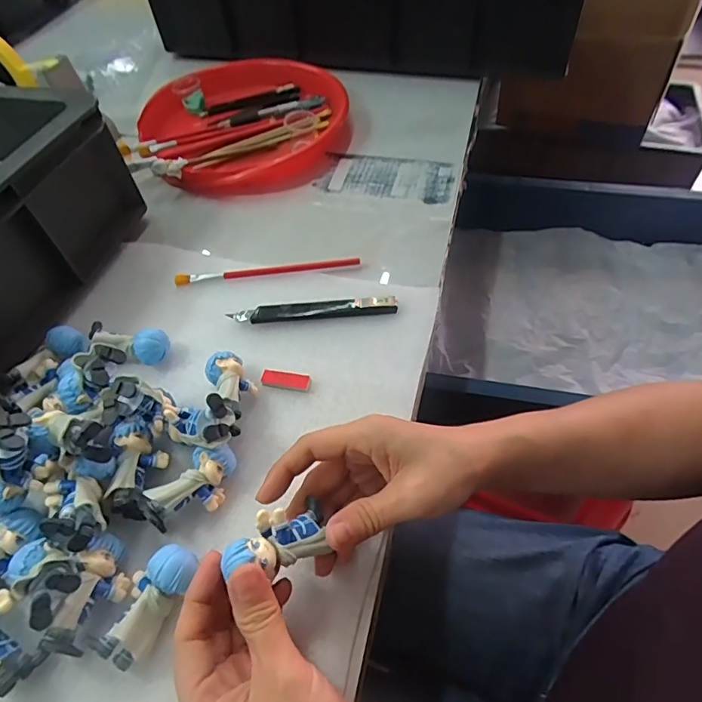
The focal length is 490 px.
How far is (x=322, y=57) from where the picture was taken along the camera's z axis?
752mm

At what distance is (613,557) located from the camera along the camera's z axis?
1.432 ft

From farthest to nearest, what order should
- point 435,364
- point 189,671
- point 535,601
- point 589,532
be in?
point 435,364 > point 589,532 > point 535,601 > point 189,671

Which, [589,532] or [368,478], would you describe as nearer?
[368,478]

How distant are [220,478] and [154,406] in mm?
69

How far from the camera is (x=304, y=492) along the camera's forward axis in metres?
0.287

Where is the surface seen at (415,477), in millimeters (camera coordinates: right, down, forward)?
(35, 68, 261)

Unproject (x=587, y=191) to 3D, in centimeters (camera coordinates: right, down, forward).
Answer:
(37.0, -24.9, 76.0)

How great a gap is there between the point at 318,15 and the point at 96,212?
0.455 metres

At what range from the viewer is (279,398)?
0.363 metres

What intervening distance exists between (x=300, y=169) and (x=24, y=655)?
484 millimetres

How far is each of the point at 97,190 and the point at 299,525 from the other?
1.213 feet

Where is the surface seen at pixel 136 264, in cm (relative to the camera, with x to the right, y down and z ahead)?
(-20.5, -8.2, 46.4)

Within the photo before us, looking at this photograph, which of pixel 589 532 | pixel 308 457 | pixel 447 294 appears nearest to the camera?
pixel 308 457

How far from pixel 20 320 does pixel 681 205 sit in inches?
34.87

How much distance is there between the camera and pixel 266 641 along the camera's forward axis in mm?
213

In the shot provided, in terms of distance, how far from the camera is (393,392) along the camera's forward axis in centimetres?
36.3

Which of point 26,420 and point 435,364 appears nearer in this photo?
point 26,420

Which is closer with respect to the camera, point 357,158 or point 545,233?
point 357,158

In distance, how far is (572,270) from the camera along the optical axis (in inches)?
29.21

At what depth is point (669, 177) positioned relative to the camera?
1.509 metres

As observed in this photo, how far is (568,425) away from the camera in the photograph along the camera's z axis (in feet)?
1.003

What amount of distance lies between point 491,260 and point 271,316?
0.500 meters
